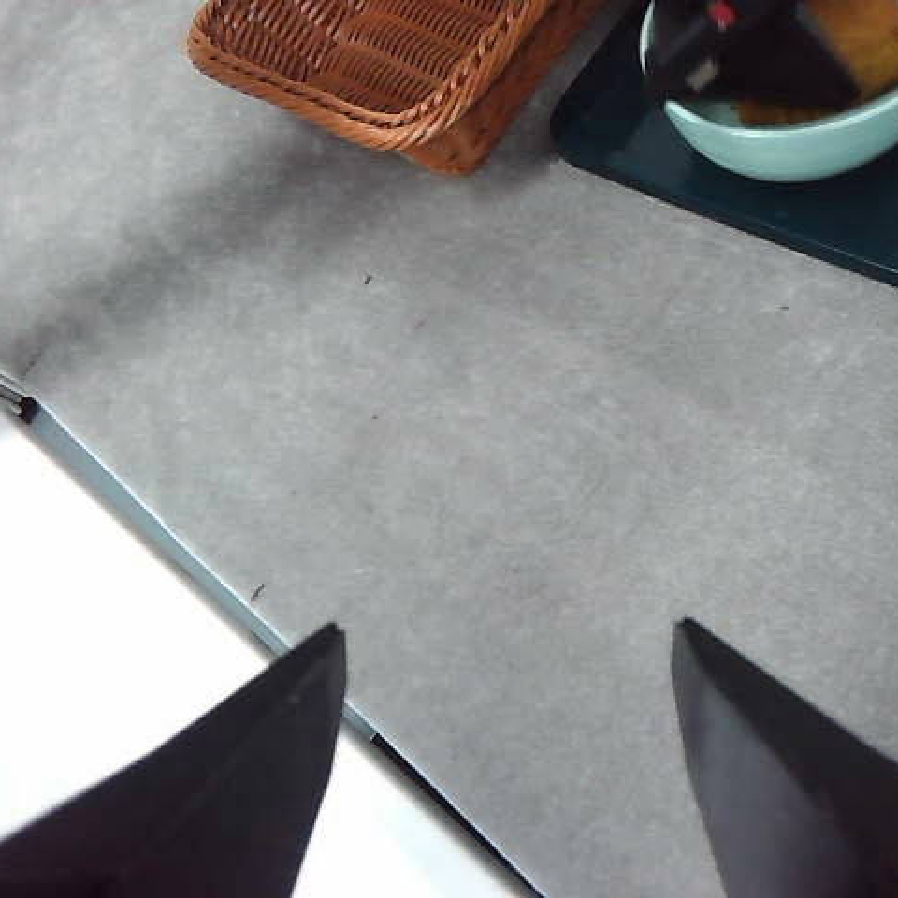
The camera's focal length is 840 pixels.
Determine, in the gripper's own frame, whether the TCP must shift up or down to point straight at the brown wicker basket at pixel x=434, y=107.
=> up
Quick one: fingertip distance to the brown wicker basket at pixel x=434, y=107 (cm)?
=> 28.7 cm
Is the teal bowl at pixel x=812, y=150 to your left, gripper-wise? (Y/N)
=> N
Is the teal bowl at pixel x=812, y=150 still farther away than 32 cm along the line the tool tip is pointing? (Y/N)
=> N
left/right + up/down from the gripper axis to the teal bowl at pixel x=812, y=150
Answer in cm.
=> right 10.7 cm / up 6.1 cm
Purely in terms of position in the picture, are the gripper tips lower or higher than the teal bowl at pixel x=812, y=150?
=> lower
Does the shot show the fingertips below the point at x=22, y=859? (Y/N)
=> N
